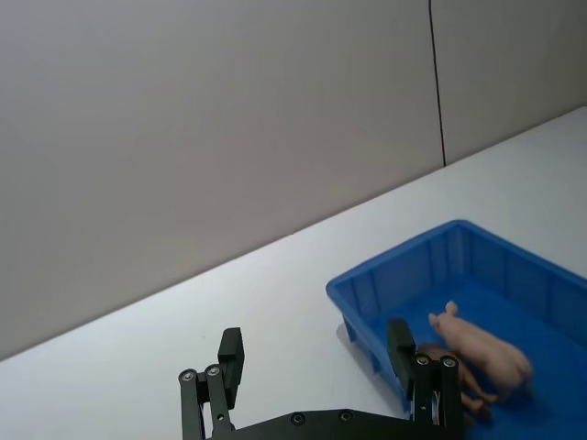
**Seen from the camera, which is farther off, the spot at (272, 237) or the spot at (222, 375)?**
The spot at (272, 237)

**What's the distance from my viewpoint to the spot at (210, 64)?**
Approximately 48.7 cm

**What is the distance between the camera and the spot at (476, 254)?**
Approximately 39.0 cm

**Please tell me the depth of the spot at (140, 56) as seen from the camera.**
Approximately 45.5 cm

**Need to know if the spot at (326, 62) is further from the camera than the spot at (38, 148). (yes/no)**
Yes

**How distant is the spot at (222, 375) from the spot at (476, 254)?**
Approximately 32.5 cm

**dist the spot at (272, 237) to the spot at (140, 56)?**
Approximately 32.8 cm

